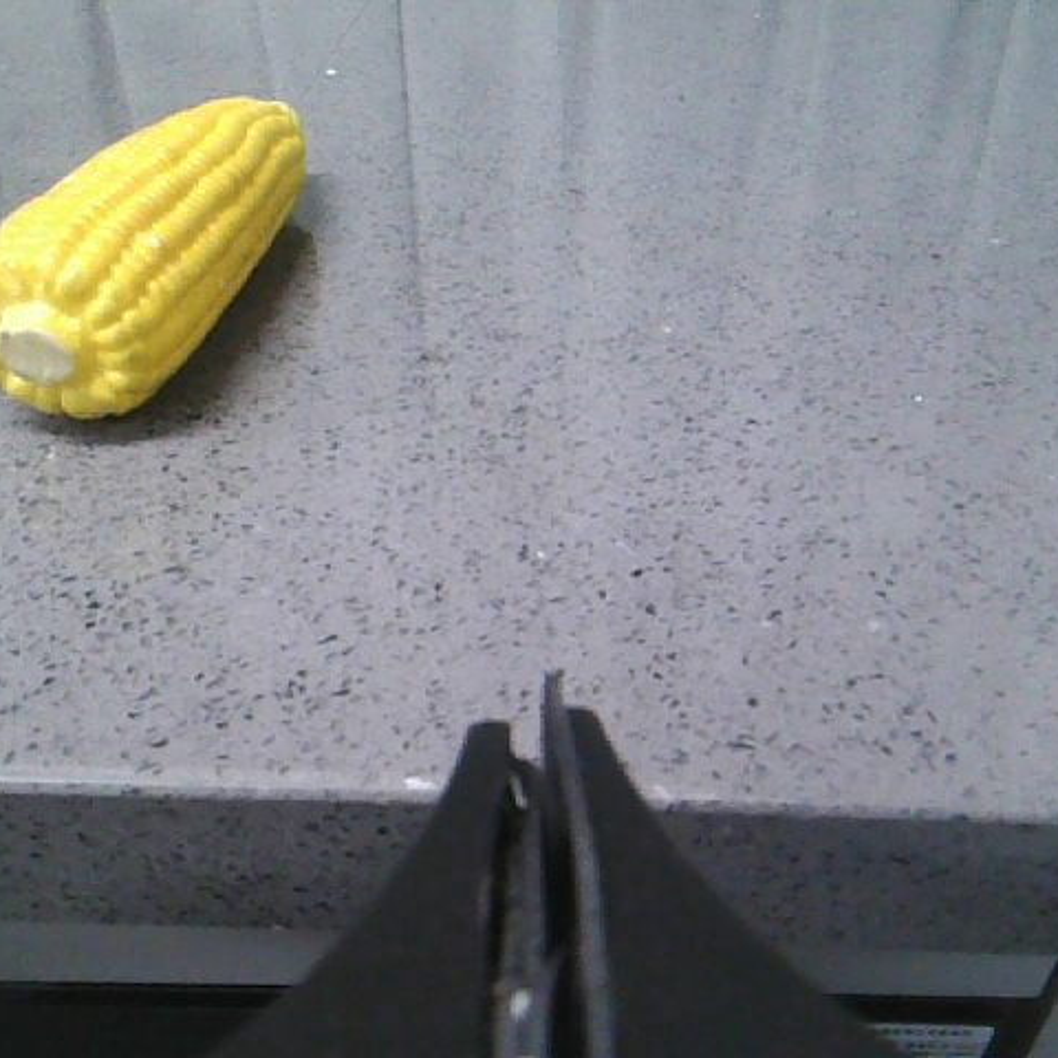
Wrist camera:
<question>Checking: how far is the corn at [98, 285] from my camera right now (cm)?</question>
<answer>24.5 centimetres</answer>
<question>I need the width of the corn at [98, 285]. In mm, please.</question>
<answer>51 millimetres</answer>
